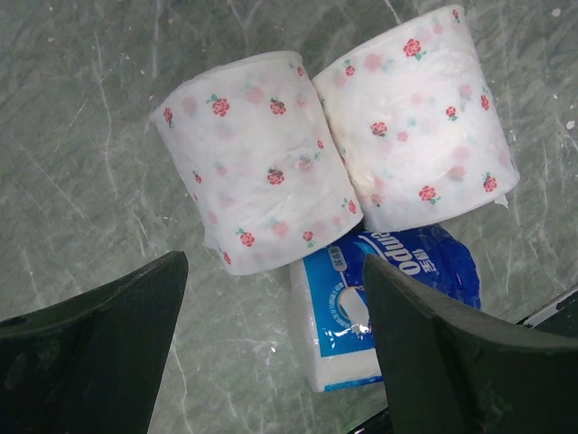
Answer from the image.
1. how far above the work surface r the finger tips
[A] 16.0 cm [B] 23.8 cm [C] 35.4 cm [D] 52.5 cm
[A] 16.0 cm
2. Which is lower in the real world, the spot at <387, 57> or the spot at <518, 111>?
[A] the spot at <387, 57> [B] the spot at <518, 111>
[B] the spot at <518, 111>
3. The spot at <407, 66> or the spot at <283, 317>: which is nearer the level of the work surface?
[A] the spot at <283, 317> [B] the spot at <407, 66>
[A] the spot at <283, 317>
